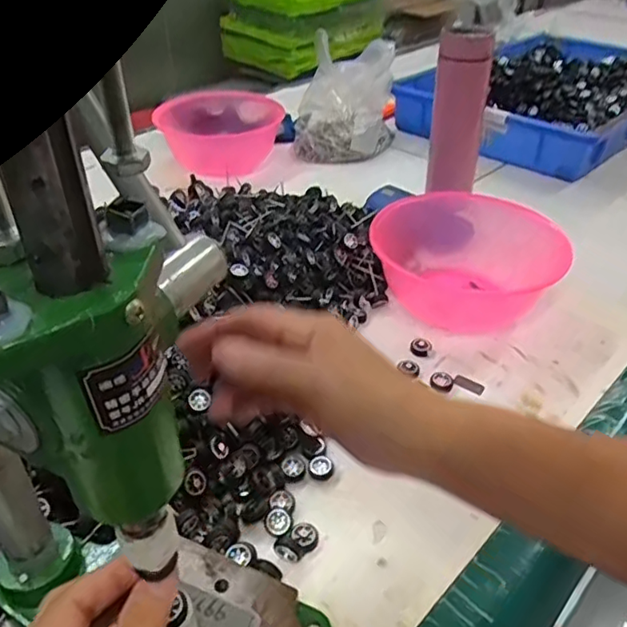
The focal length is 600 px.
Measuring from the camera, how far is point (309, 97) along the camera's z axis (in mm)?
995

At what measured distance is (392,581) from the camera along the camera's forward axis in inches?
15.68

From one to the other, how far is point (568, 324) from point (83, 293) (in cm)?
52.5

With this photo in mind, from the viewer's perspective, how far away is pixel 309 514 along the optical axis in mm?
435

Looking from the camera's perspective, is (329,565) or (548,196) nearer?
(329,565)

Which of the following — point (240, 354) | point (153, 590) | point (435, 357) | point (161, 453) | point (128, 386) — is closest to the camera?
point (128, 386)

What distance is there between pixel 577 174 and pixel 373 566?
75.3cm

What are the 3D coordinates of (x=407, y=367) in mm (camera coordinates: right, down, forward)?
(86, 49, 550)

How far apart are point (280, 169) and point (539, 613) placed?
761 millimetres

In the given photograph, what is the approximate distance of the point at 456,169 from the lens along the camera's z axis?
2.626 ft

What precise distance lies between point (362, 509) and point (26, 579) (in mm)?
222

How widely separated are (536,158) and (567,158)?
4.5cm

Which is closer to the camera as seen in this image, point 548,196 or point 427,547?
point 427,547

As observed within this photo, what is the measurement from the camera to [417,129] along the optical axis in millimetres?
1034

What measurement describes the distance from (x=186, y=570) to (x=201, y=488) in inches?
2.58

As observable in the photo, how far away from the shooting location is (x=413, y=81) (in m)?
1.047

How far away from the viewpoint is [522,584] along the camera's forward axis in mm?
398

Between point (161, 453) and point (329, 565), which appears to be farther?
point (329, 565)

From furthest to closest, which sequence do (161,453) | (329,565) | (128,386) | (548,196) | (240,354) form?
(548,196), (329,565), (240,354), (161,453), (128,386)

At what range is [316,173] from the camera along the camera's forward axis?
0.951 meters

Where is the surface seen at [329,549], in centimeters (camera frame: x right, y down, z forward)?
(1.1, 16.2, 41.4)

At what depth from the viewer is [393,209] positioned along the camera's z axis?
673 mm

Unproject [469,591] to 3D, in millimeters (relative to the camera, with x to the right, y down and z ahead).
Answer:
(102, 181, 392)
